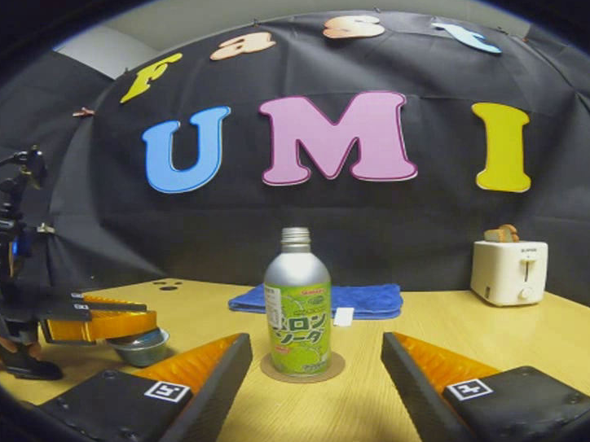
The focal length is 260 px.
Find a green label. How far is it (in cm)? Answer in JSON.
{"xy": [297, 317], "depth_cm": 23.2}
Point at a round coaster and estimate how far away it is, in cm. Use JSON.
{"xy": [271, 372], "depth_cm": 26.3}
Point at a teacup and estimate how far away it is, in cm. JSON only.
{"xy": [143, 347], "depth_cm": 21.5}
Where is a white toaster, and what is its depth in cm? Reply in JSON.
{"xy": [509, 273], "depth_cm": 38.5}
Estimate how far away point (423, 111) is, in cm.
50.0
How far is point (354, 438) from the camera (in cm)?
14.8
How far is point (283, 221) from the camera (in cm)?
62.9
